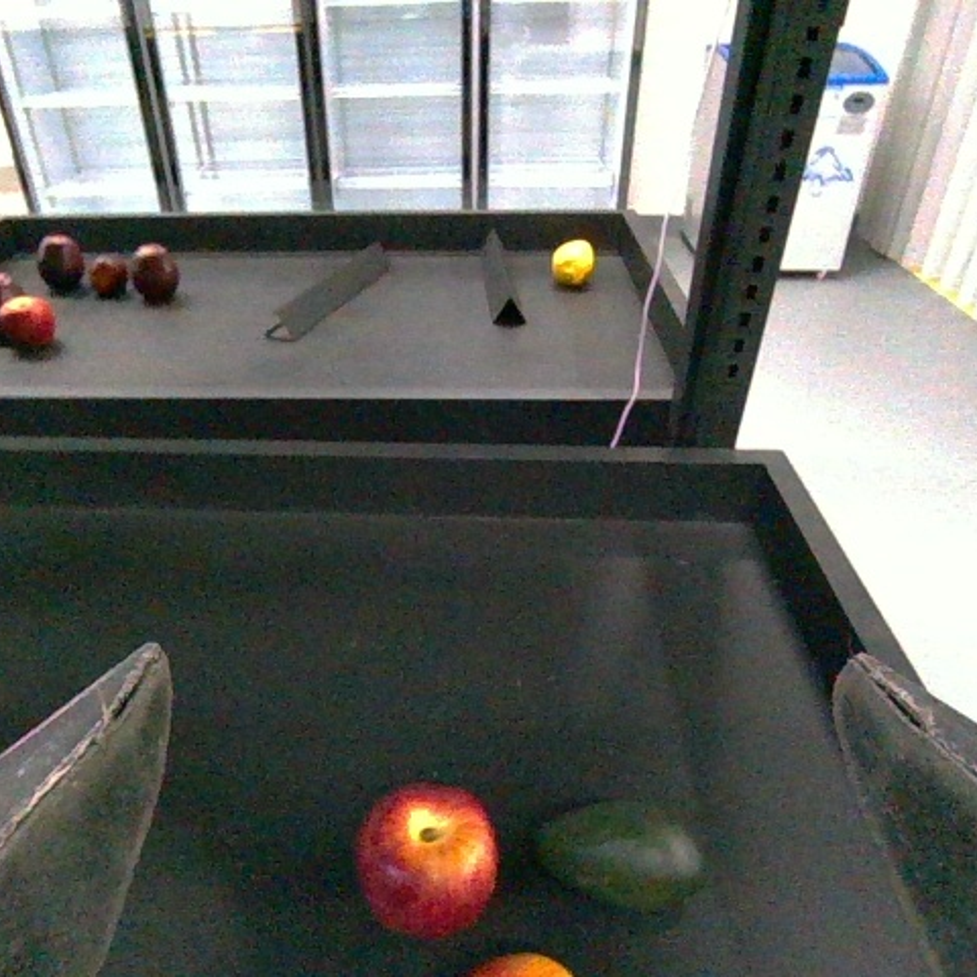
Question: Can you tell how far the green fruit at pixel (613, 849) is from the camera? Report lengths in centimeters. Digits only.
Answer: 46.0

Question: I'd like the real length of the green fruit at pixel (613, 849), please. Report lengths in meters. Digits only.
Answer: 0.091

